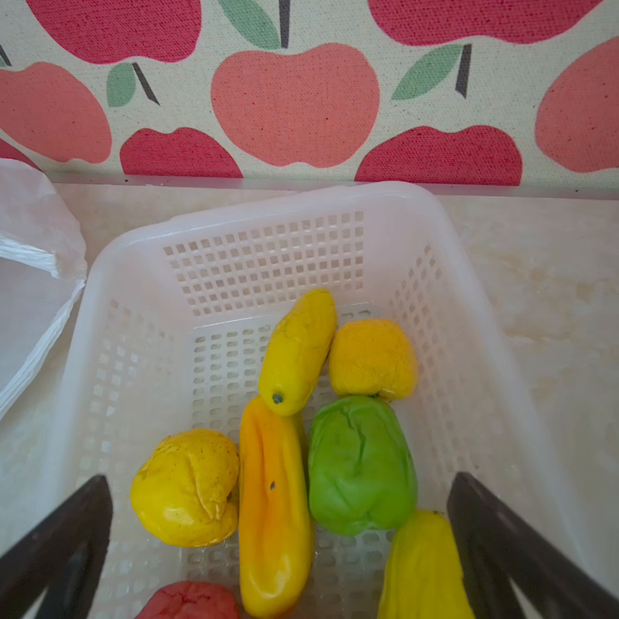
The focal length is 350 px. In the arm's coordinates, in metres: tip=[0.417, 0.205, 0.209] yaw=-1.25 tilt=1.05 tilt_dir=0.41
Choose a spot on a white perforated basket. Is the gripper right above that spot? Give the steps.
White perforated basket: at (295, 212)
Spot straight below the gripper: (310, 517)
Error right in the picture ≈ 0.004 m
Error up in the picture ≈ 0.186 m
Picture right, in the arm's axes = (cos(yaw), sin(yaw)) = (cos(-1.25), sin(-1.25)) = (0.315, -0.949)
Picture up, in the arm's axes = (-sin(yaw), cos(yaw)) = (0.949, 0.315)
Move = error right × picture right + error up × picture up = 0.004 × (0.315, -0.949) + 0.186 × (0.949, 0.315) = (0.178, 0.055) m
Goal = tip + move = (0.417, 0.205) + (0.178, 0.055) = (0.595, 0.260) m
Length of the move = √(0.178² + 0.055²) = 0.186 m
Lined up (within 0.02 m)? 0.186 ≥ 0.02, so no
